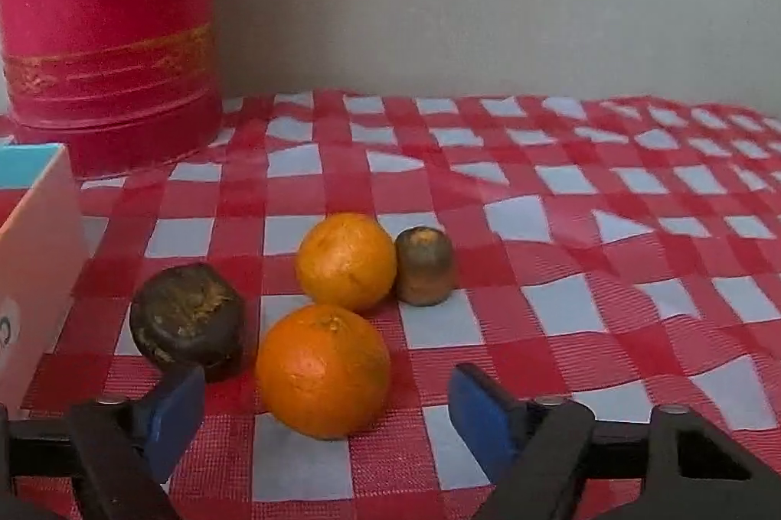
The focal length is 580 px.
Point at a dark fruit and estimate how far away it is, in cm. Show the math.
Pixel: (184, 316)
Edges: (129, 315), (243, 325)
Size in the image = √((243 - 129)² + (325 - 315)²) = 114 px
True size ≈ 4.0 cm
Depth = focal length × true size / size in the image = 580 × 4.0 / 114 = 20.4 cm
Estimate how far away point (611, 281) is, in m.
0.23
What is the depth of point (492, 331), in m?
0.21
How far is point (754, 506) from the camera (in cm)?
5.5
